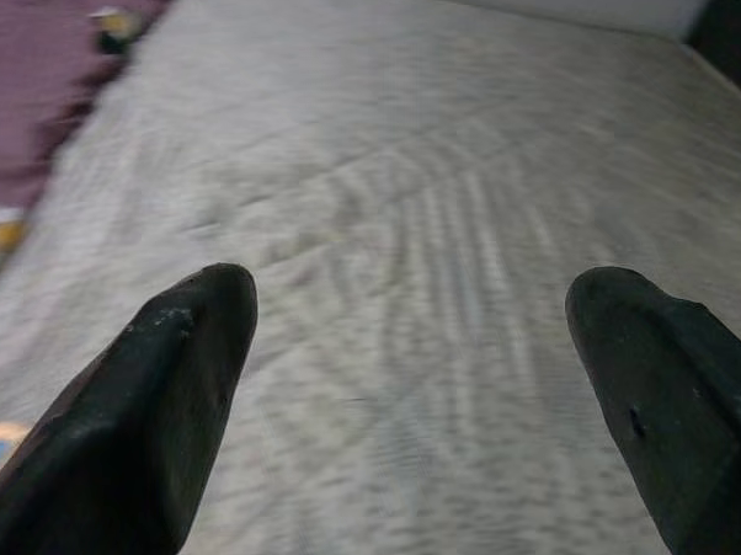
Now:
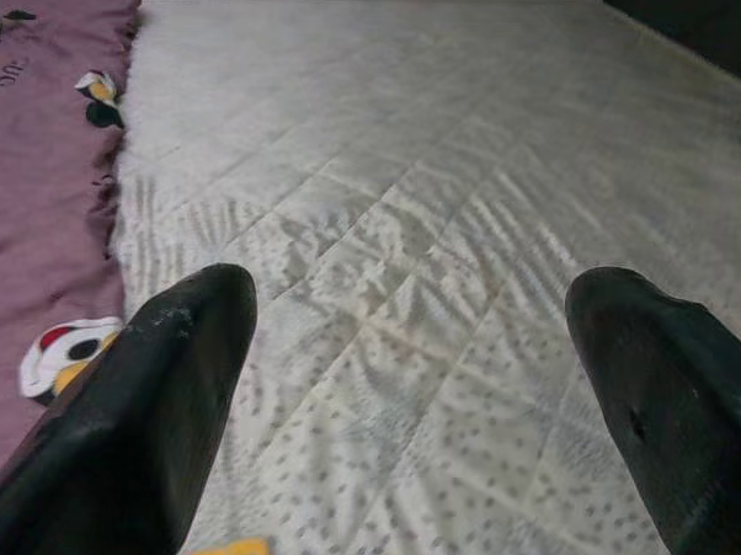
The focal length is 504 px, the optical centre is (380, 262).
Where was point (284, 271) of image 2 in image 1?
[199, 211]
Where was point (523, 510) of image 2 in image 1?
[301, 486]
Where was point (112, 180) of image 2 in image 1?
[87, 101]
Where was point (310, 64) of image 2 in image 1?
[334, 42]
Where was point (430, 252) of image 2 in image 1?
[349, 229]
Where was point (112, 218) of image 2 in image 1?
[66, 131]
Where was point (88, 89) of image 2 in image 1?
[104, 18]
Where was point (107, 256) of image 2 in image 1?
[40, 160]
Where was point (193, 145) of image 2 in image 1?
[181, 88]
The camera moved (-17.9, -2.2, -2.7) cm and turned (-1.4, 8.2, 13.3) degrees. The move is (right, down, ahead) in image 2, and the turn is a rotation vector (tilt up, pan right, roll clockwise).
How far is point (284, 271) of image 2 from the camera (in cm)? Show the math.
Match in image 1: (199, 211)
Lens distortion: small
With the camera's turn undone = (199, 211) rotated by (1.4, -8.2, -13.3) degrees = (104, 250)
Parallax in x = 104 - 284 = -180 px
Pixels from centre = 104 - 380 = -276 px
Depth = (focal length × move right - pixels from centre × move ahead) / parallax = (504 × (-17.9) - (-276) × (-2.7)) / (-180) = (-9021.6 - 745.2) / (-180) = -9766.8 / (-180) = 54.3 cm
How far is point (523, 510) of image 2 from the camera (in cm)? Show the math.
Match in image 1: (301, 486)
Lens distortion: small
With the camera's turn undone = (301, 486) rotated by (1.4, -8.2, -13.3) degrees = (281, 498)
Parallax in x = 281 - 523 = -242 px
Pixels from centre = 281 - 380 = -99 px
Depth = (focal length × move right - pixels from centre × move ahead) / parallax = (504 × (-17.9) - (-99) × (-2.7)) / (-242) = (-9021.6 - 267.3) / (-242) = -9288.9 / (-242) = 38.4 cm
